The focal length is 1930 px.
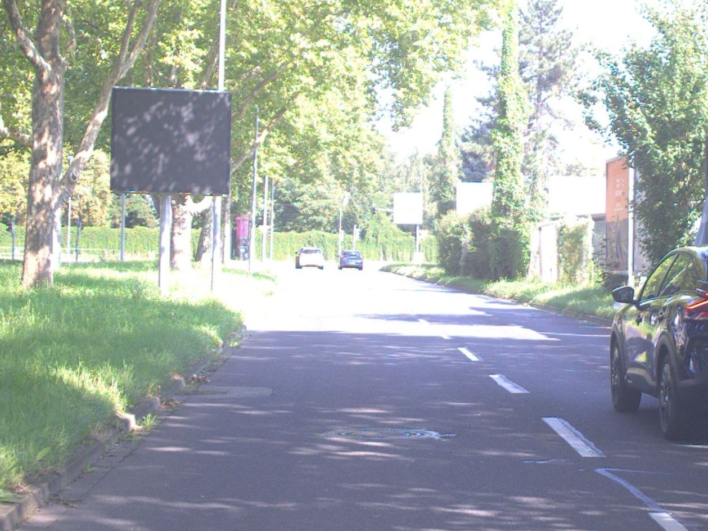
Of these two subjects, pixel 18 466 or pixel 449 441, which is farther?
pixel 449 441

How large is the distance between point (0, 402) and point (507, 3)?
47.9m

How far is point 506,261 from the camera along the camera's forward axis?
220ft

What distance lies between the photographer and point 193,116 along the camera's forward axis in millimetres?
39907

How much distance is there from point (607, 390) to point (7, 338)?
6.07 m

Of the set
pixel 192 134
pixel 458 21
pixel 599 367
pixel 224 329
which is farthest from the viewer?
pixel 458 21

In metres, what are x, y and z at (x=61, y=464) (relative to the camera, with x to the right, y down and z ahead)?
(-1.77, 1.20, 11.68)

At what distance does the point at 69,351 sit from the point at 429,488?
21.5ft

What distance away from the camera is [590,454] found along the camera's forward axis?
13730 mm

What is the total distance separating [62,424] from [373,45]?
42426 millimetres

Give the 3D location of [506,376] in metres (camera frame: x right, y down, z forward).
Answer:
(1.74, 1.25, 21.94)

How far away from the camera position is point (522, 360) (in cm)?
2495

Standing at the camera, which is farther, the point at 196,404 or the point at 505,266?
the point at 505,266

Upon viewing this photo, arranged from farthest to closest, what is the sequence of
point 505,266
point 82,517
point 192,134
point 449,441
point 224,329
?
point 505,266 > point 192,134 > point 224,329 > point 449,441 > point 82,517

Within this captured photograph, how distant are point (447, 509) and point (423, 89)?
47.6 m

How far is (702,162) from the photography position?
35.4m

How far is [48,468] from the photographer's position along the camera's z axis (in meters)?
11.4

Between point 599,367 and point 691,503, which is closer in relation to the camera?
point 691,503

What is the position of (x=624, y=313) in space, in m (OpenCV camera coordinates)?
(5.49, 0.96, 38.99)

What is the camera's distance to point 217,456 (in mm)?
13451

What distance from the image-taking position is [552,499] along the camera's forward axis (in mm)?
11280

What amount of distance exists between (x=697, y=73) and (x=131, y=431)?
862 inches

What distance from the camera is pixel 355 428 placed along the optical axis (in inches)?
619
